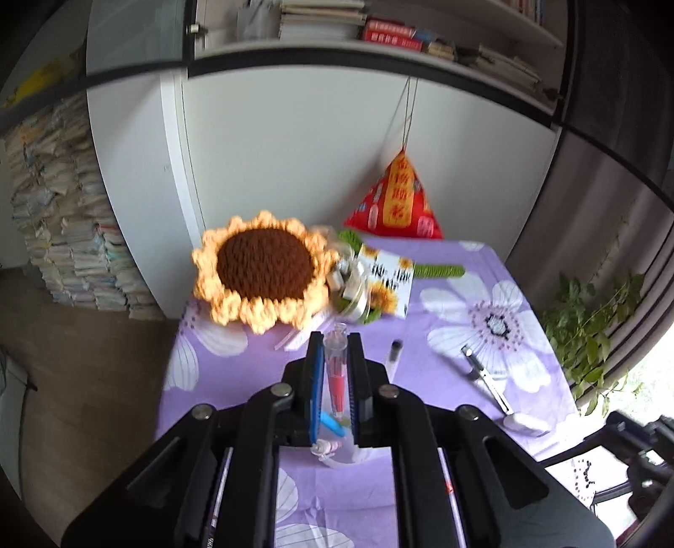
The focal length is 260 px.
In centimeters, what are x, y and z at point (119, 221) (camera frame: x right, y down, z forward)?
(-59.8, -14.8, 50.6)

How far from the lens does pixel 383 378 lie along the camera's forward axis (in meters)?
0.090

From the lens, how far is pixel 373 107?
48.2cm

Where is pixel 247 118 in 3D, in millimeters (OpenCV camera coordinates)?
(-198, -344, 464)

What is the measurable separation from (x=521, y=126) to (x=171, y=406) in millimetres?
959

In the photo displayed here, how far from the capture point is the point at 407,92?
0.458 meters

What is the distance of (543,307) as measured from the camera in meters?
0.719

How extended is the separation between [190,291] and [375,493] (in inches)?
29.66

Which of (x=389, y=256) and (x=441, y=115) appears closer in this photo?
(x=389, y=256)

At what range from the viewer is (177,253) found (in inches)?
24.17

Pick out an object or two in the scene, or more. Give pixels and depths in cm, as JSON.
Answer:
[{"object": "red pen", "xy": [337, 375], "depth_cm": 12.4}]

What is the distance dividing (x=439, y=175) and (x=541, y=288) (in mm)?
577

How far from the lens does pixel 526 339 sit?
0.338 meters

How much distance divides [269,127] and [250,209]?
224mm

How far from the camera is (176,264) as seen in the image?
639 millimetres

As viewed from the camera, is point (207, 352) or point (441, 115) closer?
point (207, 352)

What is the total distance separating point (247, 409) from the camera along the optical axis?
0.066 metres

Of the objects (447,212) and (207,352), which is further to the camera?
(447,212)
